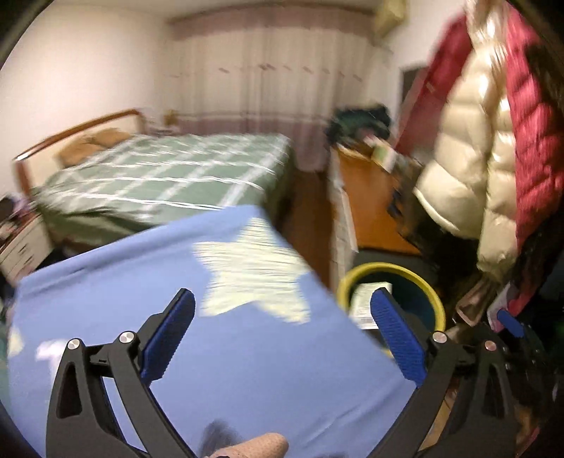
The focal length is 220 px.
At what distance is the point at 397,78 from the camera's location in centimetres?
170.9

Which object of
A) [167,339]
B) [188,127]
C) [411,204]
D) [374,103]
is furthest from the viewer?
[188,127]

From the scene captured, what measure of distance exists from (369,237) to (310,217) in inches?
52.23

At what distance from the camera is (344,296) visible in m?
0.367

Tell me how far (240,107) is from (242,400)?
3.162 metres

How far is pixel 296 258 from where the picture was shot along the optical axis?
379 millimetres

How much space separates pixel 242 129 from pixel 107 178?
2.087 m

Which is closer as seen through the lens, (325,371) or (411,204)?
(325,371)

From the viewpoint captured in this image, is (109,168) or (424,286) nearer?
(424,286)

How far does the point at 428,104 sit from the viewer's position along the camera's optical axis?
0.465m

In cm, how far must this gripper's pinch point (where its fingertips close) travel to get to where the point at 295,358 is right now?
15.6

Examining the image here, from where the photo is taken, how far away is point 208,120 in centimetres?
276.3

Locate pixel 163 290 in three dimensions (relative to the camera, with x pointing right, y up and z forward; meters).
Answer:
(-0.181, -0.091, 0.294)

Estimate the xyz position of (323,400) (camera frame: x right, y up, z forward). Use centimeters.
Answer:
(4.9, -18.8, 18.4)

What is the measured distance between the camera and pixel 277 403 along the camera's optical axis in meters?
0.182

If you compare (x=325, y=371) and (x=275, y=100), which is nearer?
(x=325, y=371)

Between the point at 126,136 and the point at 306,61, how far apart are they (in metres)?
2.425

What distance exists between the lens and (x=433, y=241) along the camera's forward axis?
0.516 metres

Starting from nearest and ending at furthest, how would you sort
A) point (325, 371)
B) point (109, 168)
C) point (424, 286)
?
point (325, 371), point (424, 286), point (109, 168)

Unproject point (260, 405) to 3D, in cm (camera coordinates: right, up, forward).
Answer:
(-2.0, -18.7, 17.9)

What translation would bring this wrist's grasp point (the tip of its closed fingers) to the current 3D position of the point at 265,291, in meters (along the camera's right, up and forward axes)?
(-0.021, -0.053, 0.185)

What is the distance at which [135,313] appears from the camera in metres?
0.252

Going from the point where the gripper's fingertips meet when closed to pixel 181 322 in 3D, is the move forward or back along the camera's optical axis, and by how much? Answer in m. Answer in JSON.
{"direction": "back", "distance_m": 0.041}

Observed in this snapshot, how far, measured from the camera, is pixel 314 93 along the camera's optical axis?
7.868 ft

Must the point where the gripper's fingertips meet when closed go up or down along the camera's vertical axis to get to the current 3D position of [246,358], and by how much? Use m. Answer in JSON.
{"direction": "down", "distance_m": 0.116}

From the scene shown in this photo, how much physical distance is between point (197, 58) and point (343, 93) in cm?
216.2

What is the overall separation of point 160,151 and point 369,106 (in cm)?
235.9
